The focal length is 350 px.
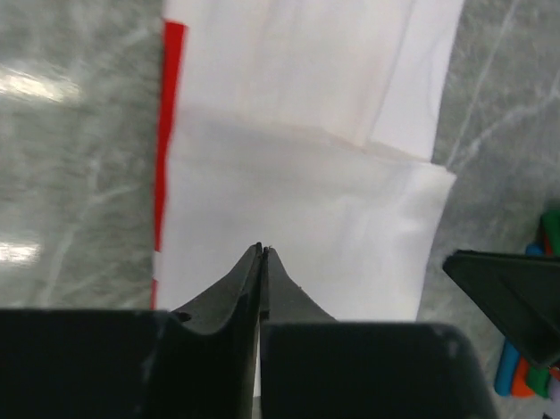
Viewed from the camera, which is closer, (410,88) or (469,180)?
(410,88)

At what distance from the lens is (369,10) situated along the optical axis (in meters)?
0.262

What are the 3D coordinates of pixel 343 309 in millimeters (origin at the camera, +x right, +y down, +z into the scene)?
(59, 93, 324)

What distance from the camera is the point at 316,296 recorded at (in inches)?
12.00

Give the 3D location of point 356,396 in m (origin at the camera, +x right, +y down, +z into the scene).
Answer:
(0.006, 0.016, 0.029)

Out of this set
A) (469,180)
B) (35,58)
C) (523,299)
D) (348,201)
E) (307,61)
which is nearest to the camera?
(35,58)

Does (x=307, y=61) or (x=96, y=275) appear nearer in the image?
(x=96, y=275)

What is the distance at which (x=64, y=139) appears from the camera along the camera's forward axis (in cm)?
19.4

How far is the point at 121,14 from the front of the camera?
0.192m

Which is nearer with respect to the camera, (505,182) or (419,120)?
(419,120)

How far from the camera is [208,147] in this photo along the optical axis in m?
0.232

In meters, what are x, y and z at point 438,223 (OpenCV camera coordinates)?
(0.161, 0.014, 0.356)

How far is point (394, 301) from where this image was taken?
0.354 meters

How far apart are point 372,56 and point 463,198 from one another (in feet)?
0.608

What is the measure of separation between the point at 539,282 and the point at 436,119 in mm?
167

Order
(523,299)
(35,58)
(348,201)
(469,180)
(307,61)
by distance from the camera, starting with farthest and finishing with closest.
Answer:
(469,180), (348,201), (307,61), (523,299), (35,58)

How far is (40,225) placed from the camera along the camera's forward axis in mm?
198

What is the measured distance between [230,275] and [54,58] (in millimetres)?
165

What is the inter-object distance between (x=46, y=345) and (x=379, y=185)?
0.981 ft

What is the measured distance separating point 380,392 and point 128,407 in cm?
2.1

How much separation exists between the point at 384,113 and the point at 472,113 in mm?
114

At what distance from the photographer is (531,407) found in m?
0.576

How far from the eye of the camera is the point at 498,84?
0.349 meters
